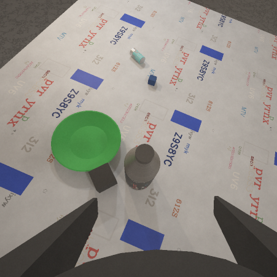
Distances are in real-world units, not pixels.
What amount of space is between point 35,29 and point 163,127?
207.4cm

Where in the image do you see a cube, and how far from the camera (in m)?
(152, 80), 0.540 m

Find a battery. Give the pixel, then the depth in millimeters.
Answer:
(137, 56), 575 millimeters

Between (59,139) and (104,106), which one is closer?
(59,139)

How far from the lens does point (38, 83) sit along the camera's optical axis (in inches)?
21.22

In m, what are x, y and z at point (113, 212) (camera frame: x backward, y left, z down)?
(-0.409, 0.053, 0.168)

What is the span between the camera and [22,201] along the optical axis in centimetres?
41.3

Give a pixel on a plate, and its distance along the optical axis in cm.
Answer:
[85, 140], 47.1 cm

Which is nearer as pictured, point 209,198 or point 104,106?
point 209,198

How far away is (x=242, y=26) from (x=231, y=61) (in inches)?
9.45

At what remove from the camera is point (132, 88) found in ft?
1.806

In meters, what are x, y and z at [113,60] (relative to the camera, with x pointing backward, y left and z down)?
(-0.592, 0.080, -0.256)

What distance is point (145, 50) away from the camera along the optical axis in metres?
0.619

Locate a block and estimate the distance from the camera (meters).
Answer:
(102, 177), 0.395 meters

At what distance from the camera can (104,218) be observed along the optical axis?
40.4 centimetres

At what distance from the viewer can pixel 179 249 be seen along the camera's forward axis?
382mm

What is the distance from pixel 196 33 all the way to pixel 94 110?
511 millimetres

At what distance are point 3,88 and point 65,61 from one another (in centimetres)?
18.0

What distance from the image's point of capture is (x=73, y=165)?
1.414ft

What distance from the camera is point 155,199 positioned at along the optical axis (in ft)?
1.386

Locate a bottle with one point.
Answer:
[141,169]
